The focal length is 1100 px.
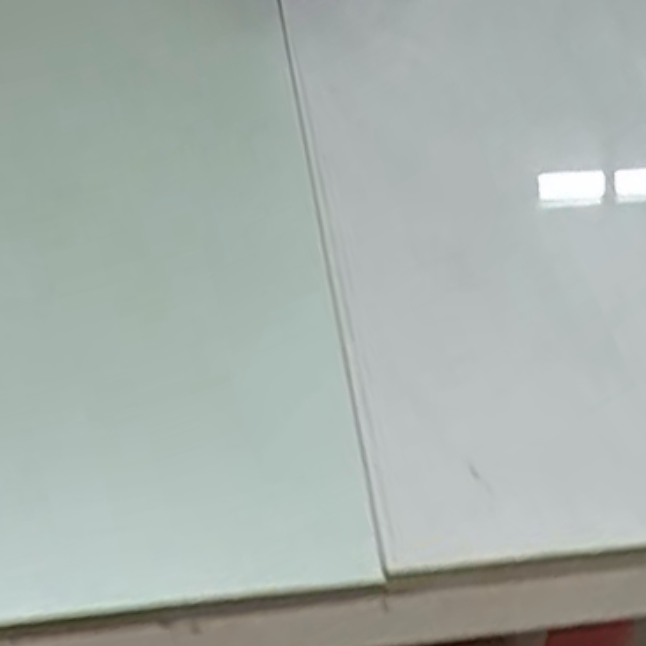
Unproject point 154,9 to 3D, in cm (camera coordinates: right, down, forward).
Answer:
(-5.6, -10.4, 36.5)

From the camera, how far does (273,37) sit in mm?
357

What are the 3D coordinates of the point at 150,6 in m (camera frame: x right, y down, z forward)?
(-0.057, -0.106, 0.365)

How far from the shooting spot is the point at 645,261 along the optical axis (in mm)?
687

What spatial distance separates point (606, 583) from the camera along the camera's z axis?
0.706 ft

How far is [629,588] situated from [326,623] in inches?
2.37

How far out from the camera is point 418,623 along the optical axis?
216 mm

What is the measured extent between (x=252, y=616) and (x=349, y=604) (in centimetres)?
1.8

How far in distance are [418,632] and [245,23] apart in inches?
8.38

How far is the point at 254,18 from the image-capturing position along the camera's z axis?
1.151ft

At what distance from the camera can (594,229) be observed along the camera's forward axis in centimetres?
63.6

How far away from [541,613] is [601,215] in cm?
44.5

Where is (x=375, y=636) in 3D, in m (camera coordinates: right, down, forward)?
(0.010, 0.061, 0.217)

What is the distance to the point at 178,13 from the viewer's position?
14.25 inches

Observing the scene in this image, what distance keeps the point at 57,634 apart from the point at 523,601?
8.8 centimetres

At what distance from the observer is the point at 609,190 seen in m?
0.645

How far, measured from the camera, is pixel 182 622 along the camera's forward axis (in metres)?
0.204

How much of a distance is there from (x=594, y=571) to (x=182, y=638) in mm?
79
